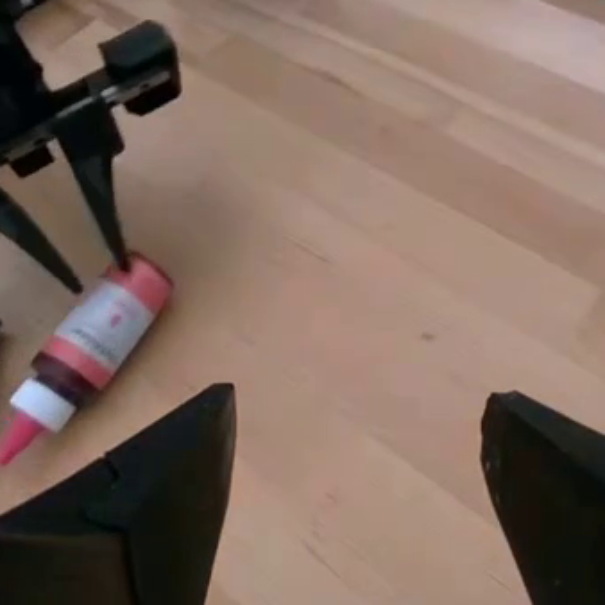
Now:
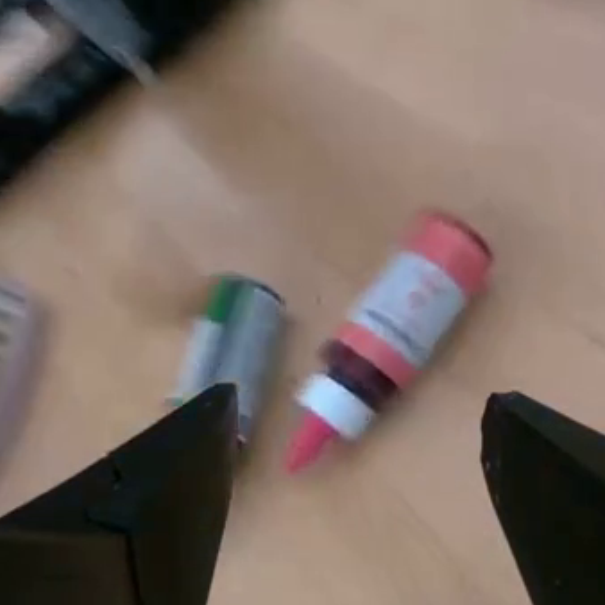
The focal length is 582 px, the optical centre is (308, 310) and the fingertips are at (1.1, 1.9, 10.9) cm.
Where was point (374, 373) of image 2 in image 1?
[77, 378]
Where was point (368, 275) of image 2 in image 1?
[75, 300]
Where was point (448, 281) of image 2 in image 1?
[139, 304]
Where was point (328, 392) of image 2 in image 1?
[38, 395]
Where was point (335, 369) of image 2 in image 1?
[44, 376]
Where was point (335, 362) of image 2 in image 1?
[45, 370]
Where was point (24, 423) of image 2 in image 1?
out of view
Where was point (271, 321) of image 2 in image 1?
out of view
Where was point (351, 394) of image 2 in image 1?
[58, 396]
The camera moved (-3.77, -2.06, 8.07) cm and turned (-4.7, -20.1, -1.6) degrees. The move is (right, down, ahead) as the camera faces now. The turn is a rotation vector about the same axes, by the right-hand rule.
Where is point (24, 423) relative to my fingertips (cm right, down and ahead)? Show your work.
In image 1: out of view, so can't triangulate
Estimated depth ≈ 31.4 cm
Right of the camera ≈ -15.5 cm
Down from the camera ≈ 6.2 cm
From the fingertips = (right, down, depth) - fingertips = (-15.5, 6.2, 31.4) - (1.1, 1.9, 10.9) = (-16.6, 4.3, 20.5) cm
Between the fingers? no
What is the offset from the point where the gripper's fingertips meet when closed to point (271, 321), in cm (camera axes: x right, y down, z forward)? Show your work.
In image 1: out of view, so can't triangulate
Estimated depth ≈ 26.3 cm
Right of the camera = (x - centre x) × depth / focal length = (271 - 308) × 26.3 / 582 = -1.7 cm
Down from the camera = (y - centre y) × depth / focal length = (321 - 310) × 26.3 / 582 = 0.5 cm
From the fingertips = (right, down, depth) - fingertips = (-1.7, 0.5, 26.3) - (1.1, 1.9, 10.9) = (-2.8, -1.4, 15.4) cm
Between the fingers? no
